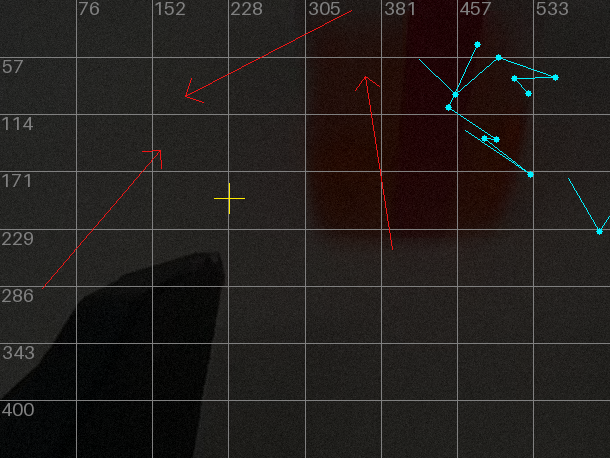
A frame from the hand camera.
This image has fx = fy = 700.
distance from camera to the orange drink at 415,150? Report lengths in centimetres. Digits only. 13.4
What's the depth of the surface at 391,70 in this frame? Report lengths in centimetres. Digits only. 12.2
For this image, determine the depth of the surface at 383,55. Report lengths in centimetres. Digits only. 12.1
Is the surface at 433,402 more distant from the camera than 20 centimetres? no
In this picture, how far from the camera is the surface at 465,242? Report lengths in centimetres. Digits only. 15.8
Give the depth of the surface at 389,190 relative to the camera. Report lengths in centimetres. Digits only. 14.3
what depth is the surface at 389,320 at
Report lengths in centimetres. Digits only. 14.2
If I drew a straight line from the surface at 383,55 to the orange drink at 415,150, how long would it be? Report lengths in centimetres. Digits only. 2.1
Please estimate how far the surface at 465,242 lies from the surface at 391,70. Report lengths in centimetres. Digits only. 5.2
